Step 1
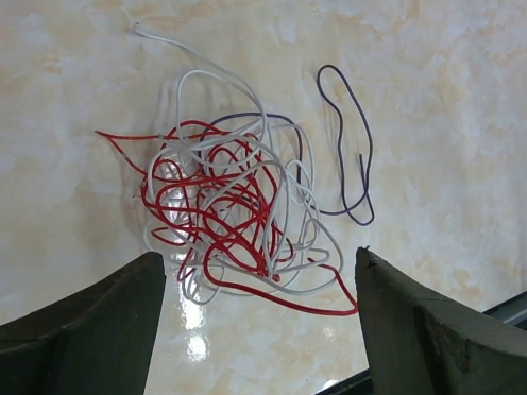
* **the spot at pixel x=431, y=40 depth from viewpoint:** 35.2 cm
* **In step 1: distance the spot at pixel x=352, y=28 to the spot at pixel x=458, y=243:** 21.2 cm
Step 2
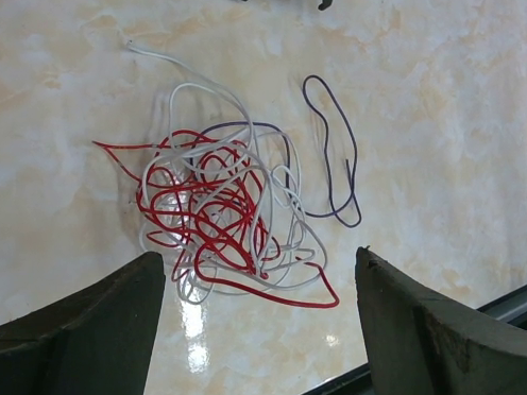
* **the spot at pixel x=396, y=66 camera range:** 35.5 cm
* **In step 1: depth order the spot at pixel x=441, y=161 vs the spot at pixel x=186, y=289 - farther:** The spot at pixel x=441, y=161
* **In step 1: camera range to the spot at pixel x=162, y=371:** 22.3 cm
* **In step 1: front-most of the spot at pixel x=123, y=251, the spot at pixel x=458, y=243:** The spot at pixel x=123, y=251
